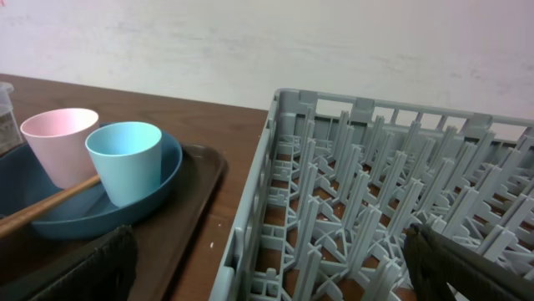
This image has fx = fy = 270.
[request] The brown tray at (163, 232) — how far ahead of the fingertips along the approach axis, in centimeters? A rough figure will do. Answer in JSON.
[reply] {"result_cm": 16}
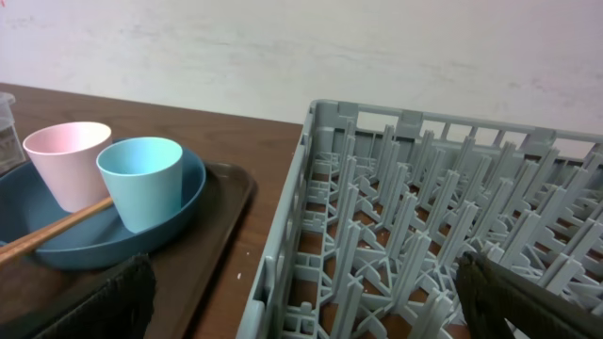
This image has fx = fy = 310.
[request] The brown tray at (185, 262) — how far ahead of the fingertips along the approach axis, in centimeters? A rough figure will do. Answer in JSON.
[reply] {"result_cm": 16}
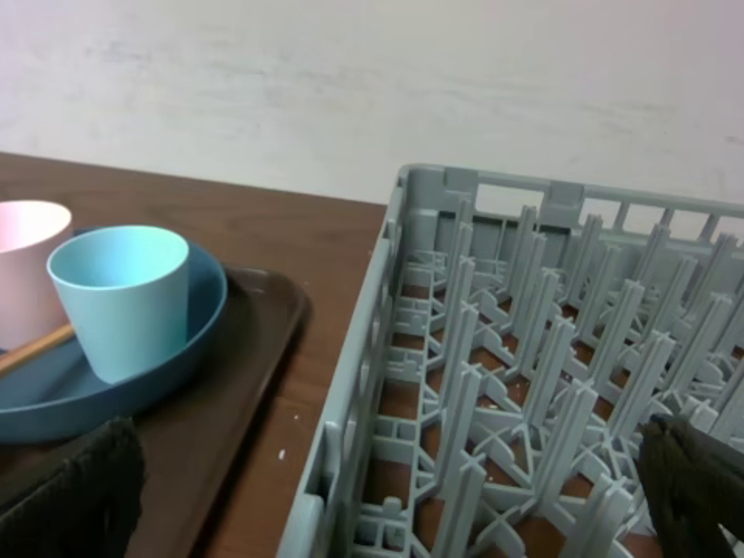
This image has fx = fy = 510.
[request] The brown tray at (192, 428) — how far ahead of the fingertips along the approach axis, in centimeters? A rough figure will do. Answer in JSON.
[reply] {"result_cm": 16}
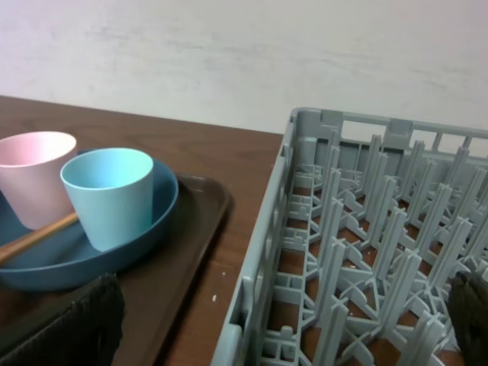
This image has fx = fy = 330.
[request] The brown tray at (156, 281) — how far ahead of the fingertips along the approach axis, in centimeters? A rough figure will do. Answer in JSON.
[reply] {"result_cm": 16}
